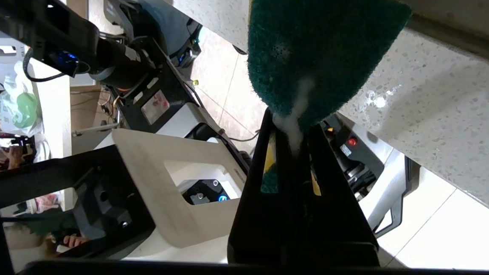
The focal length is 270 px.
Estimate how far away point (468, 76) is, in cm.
21.8
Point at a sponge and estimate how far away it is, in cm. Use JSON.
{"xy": [327, 25], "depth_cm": 8.6}
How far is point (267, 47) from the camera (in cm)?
9.2
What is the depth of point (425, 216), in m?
1.093
